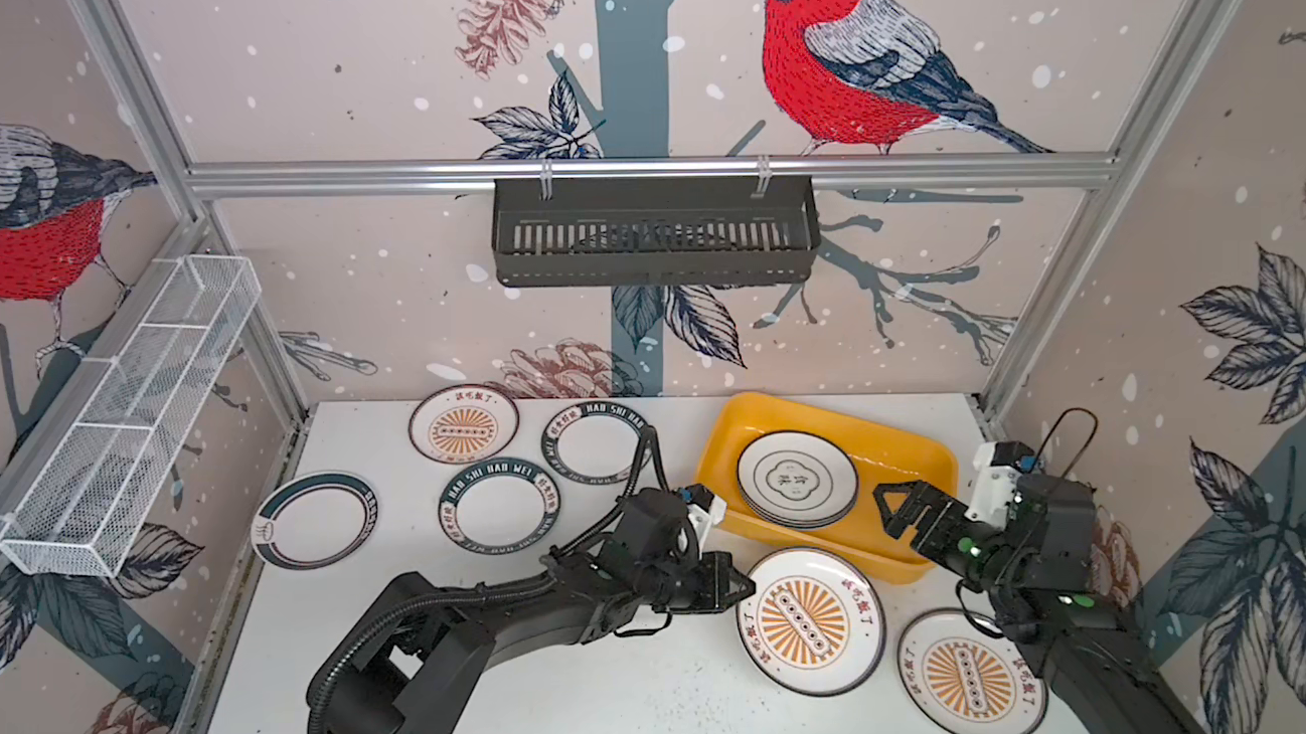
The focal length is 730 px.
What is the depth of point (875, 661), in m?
0.844
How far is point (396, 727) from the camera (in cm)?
49.4
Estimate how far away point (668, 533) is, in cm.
74.0
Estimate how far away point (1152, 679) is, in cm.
52.8
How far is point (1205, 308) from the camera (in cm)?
80.5
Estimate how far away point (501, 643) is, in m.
0.544
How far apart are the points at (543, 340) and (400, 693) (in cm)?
76.6
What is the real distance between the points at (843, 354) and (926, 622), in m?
0.467
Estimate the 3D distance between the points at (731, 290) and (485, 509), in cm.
50.0
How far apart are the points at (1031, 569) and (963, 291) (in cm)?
61.5
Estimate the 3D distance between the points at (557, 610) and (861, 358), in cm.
81.3
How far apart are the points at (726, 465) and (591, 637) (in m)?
0.497
